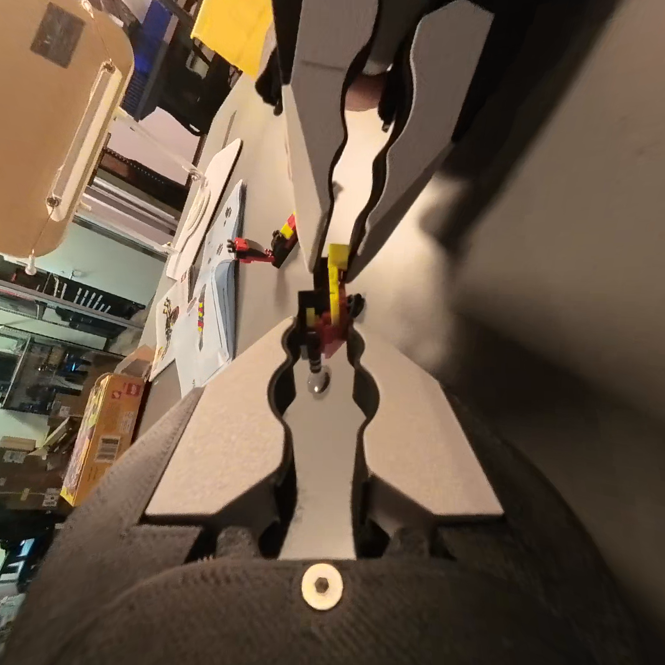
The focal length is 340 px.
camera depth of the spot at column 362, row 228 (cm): 13.5
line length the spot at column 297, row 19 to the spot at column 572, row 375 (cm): 14.4
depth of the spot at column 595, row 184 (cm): 11.9
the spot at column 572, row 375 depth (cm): 10.3
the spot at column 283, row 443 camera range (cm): 7.6
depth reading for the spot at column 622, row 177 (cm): 11.4
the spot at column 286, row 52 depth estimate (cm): 12.0
